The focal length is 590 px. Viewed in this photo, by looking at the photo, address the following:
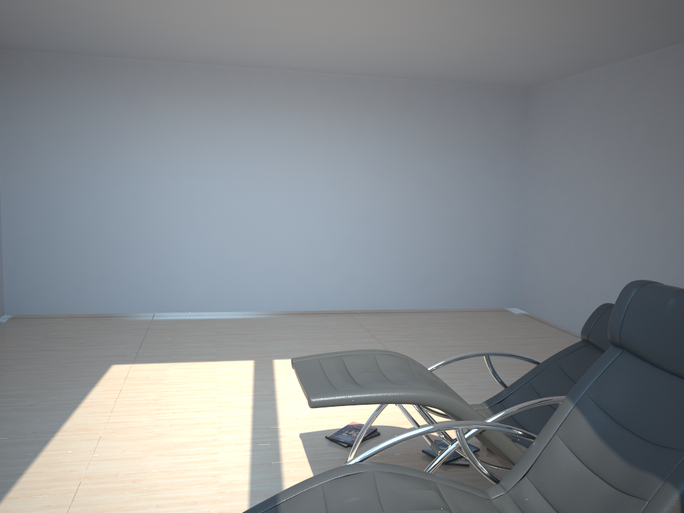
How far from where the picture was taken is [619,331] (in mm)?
2370

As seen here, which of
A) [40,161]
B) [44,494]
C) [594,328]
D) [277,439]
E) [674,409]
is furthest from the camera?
[40,161]

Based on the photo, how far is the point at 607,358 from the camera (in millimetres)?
2396

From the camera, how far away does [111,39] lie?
18.8ft

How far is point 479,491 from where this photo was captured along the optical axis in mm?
2338

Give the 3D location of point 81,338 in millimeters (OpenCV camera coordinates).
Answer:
(-2601, 825, 5922)

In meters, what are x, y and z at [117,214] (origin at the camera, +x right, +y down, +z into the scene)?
(-2.57, -0.49, 6.78)

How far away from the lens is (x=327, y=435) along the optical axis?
382 centimetres

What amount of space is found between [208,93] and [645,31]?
14.7 ft

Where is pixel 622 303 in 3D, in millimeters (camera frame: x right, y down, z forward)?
(1129, 190, 2388)

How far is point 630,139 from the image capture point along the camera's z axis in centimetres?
583

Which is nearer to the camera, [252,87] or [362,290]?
[252,87]

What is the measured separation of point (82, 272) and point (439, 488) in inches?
224

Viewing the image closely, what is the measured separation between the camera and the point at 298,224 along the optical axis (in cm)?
725

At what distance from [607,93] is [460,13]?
8.16ft

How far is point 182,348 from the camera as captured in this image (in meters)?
5.70

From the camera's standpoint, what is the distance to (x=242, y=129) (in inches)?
274

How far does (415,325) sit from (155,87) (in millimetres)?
4046

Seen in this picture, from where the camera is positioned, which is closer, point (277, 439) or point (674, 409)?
point (674, 409)

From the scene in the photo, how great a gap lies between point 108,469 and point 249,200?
13.9ft

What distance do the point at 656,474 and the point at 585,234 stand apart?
5038 millimetres

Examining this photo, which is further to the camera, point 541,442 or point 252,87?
point 252,87

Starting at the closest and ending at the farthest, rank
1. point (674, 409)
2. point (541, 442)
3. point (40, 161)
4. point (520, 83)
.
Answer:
point (674, 409), point (541, 442), point (40, 161), point (520, 83)
